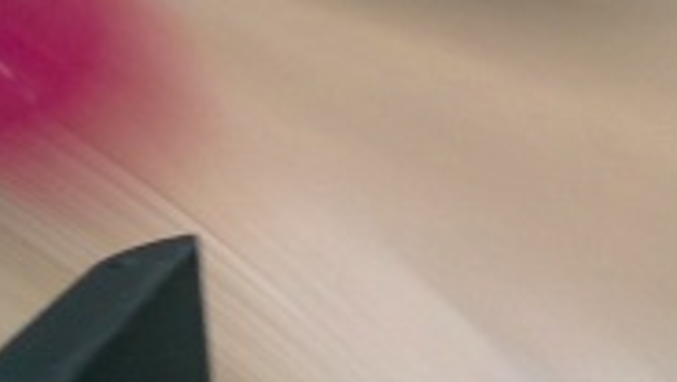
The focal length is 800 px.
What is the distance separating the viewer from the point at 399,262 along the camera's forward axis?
16.0 centimetres

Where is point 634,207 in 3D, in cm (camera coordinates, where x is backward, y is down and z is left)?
(-15.6, 0.3, -6.0)

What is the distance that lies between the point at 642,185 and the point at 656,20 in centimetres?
4.9

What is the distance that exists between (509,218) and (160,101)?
0.091m

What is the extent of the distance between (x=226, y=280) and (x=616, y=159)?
8.5 cm

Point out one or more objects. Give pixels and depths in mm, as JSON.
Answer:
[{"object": "pink toy", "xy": [9, 42], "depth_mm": 189}]

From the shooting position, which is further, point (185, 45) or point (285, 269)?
point (185, 45)

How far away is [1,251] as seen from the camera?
0.602 ft

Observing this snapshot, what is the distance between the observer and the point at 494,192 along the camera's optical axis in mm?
165

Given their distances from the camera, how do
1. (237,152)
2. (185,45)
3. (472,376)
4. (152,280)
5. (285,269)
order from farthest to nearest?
1. (185,45)
2. (237,152)
3. (285,269)
4. (472,376)
5. (152,280)

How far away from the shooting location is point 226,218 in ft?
0.577

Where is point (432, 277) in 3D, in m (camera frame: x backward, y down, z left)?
(-0.157, 0.017, -0.019)

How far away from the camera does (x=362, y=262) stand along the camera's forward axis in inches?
6.38

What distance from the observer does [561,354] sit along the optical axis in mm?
141

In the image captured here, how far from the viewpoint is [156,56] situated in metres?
0.211

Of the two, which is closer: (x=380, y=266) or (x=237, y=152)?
(x=380, y=266)

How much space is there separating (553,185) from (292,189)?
56 millimetres

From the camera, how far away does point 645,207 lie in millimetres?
156
